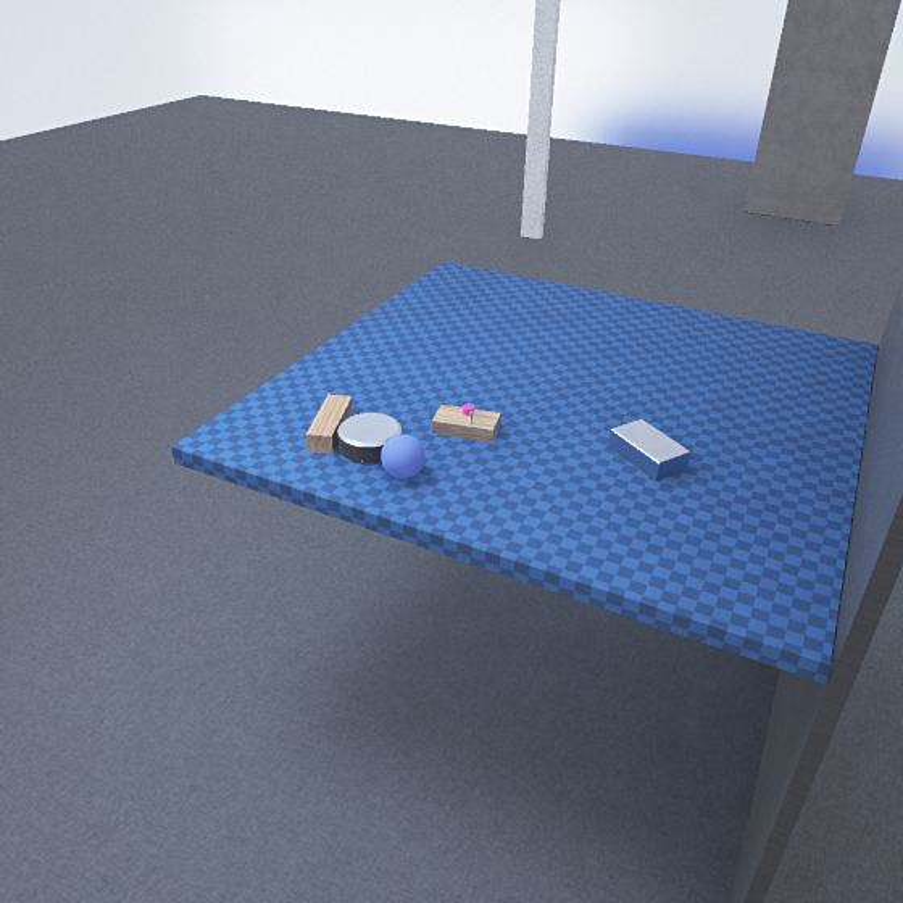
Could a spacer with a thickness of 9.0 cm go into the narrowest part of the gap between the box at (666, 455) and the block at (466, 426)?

Yes.

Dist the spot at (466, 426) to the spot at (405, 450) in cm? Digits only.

13.7

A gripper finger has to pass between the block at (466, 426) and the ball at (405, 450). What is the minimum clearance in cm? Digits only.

8.1

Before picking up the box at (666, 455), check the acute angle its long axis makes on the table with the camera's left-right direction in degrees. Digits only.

60

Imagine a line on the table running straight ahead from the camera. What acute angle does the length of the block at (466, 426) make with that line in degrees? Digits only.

75

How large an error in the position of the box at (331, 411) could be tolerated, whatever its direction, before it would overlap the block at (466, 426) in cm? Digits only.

12.2

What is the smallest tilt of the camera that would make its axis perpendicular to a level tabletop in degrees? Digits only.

57

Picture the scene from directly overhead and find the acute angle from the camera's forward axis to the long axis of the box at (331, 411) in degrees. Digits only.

8

